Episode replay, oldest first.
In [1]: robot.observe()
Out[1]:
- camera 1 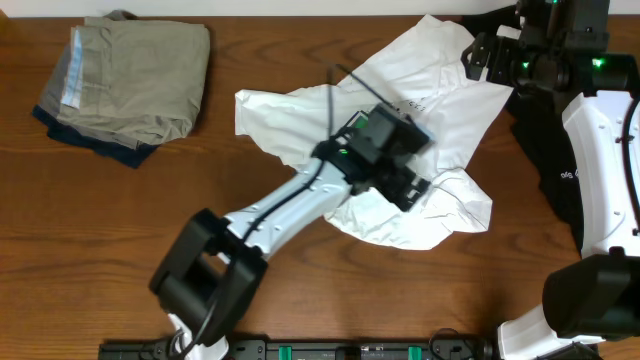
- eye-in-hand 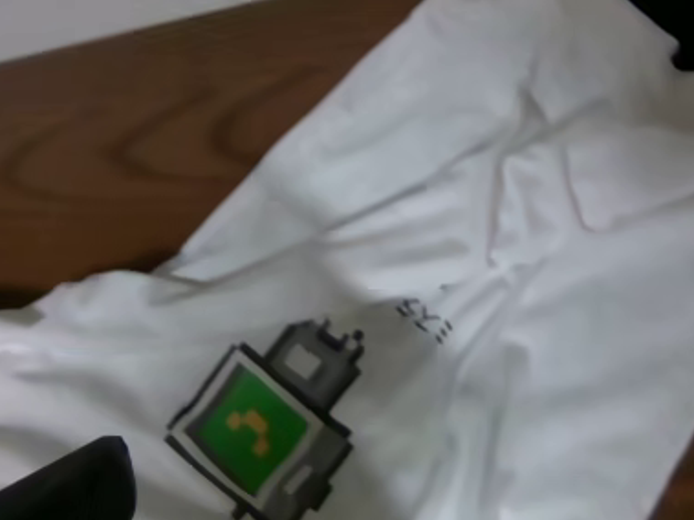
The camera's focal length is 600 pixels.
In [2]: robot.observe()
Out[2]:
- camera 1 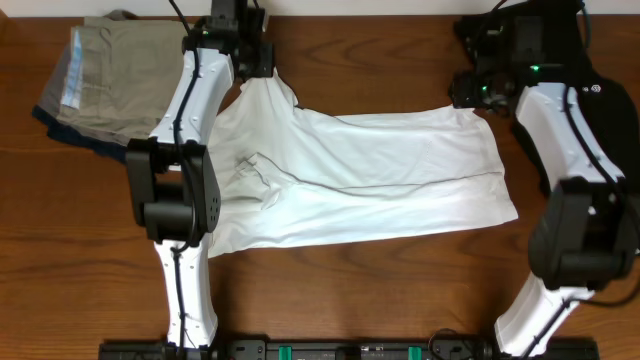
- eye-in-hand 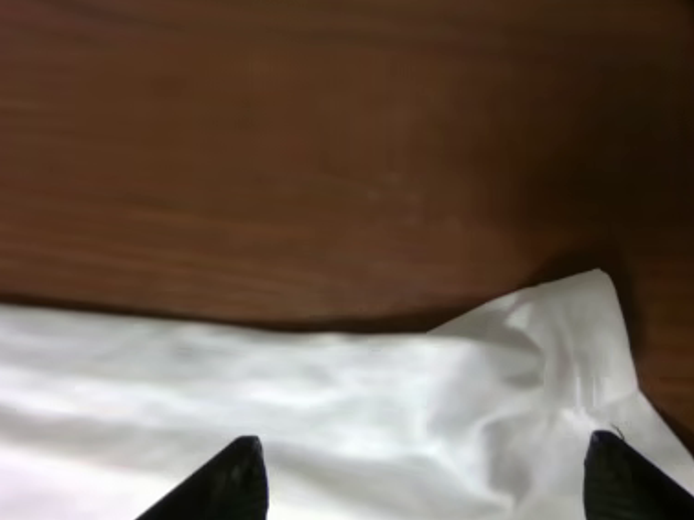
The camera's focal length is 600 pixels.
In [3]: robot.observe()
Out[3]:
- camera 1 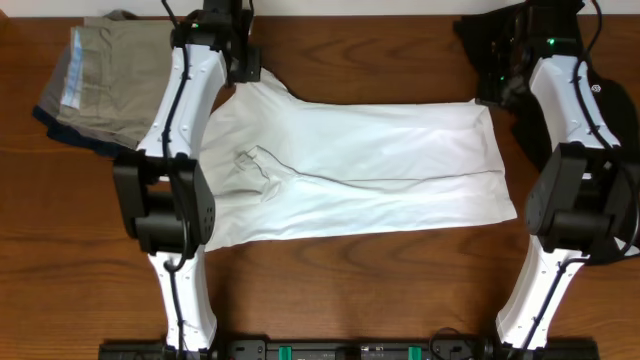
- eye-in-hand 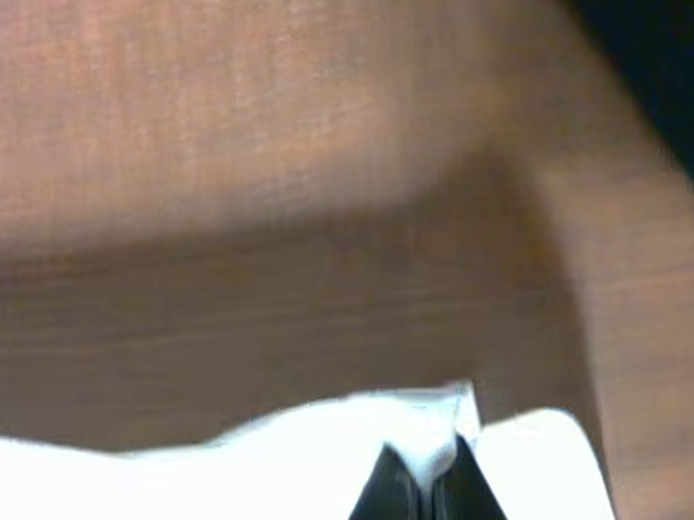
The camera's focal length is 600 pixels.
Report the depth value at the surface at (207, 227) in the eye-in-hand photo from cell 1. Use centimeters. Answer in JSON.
{"answer_cm": 42.7}
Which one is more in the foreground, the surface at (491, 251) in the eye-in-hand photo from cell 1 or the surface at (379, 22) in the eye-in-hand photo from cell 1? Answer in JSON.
{"answer": "surface at (491, 251) in the eye-in-hand photo from cell 1"}
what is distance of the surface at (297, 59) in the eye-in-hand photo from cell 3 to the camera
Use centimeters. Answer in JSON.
{"answer_cm": 15.9}
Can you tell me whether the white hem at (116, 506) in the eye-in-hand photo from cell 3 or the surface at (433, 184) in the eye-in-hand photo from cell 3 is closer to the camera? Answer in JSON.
{"answer": "surface at (433, 184) in the eye-in-hand photo from cell 3"}
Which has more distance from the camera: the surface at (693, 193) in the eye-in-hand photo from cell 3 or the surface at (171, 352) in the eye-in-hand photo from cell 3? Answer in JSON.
{"answer": "surface at (171, 352) in the eye-in-hand photo from cell 3"}
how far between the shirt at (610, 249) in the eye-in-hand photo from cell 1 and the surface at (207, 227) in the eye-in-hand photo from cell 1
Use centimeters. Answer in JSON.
{"answer_cm": 26.7}
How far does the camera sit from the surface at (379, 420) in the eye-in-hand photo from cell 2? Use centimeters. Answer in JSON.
{"answer_cm": 19.6}
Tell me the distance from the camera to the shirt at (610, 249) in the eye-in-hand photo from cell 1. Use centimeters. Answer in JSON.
{"answer_cm": 31.2}
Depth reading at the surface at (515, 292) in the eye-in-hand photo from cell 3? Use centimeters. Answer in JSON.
{"answer_cm": 15.7}
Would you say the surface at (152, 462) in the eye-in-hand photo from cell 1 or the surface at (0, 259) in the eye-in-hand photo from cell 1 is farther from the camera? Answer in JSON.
{"answer": "surface at (0, 259) in the eye-in-hand photo from cell 1"}
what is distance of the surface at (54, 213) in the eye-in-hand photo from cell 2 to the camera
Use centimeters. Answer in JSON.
{"answer_cm": 23.9}
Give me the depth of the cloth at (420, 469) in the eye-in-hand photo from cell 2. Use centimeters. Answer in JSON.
{"answer_cm": 19.3}
